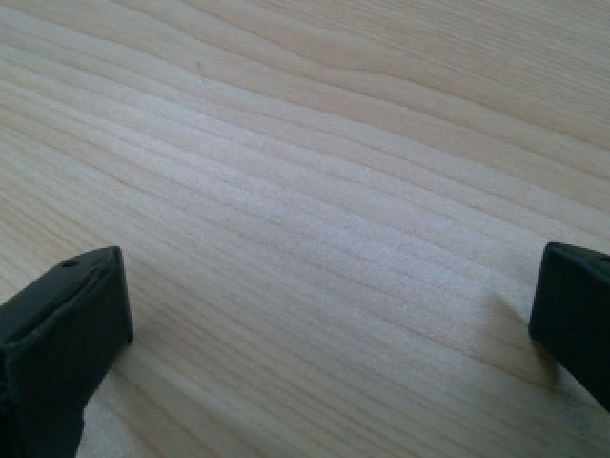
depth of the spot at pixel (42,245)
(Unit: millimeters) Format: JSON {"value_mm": 108}
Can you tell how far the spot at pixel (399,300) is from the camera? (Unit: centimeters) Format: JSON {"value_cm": 10.4}
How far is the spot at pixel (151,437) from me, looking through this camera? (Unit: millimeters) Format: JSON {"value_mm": 88}
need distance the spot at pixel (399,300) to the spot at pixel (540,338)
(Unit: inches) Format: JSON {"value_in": 1.3}
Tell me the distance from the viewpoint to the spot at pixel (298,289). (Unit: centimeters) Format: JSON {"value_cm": 10.5}
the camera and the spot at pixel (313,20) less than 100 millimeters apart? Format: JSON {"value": false}
